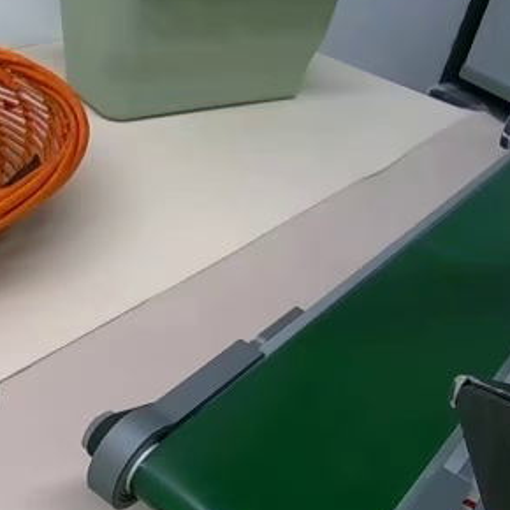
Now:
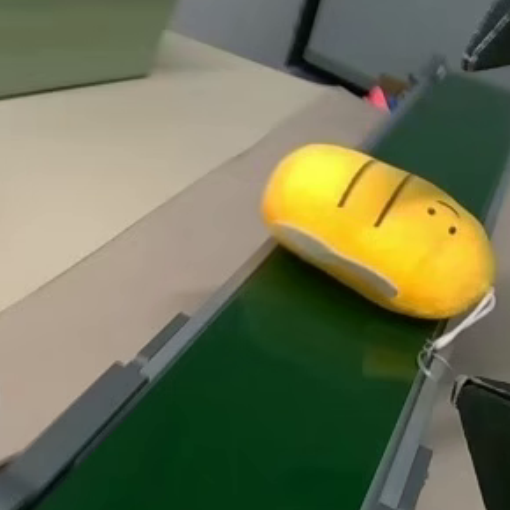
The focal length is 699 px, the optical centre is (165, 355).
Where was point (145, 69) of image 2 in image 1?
[293, 91]
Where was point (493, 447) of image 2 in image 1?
on the gripper
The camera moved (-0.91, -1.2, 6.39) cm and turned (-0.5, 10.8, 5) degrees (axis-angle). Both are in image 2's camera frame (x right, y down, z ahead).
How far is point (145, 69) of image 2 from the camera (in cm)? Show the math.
In image 1: (293, 91)
Lens distortion: small
Without the rotation = (293, 91) rotated by (0.5, -10.8, -5) degrees = (137, 83)
Shift in y = 83 - 69 = 14 px
Pixels from centre = 83 - 355 = -272 px
Depth = (focal length * move down - pixels from centre * move ahead) / shift = (699 * (-1.2) - (-272) * 6.39) / 14 = (-838.8 - (-1738.08)) / 14 = 899.28 / 14 = 64.2 cm
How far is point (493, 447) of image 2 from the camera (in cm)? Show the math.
In image 1: it moves with the camera, so can't triangulate
Estimated depth ≈ 9.4 cm
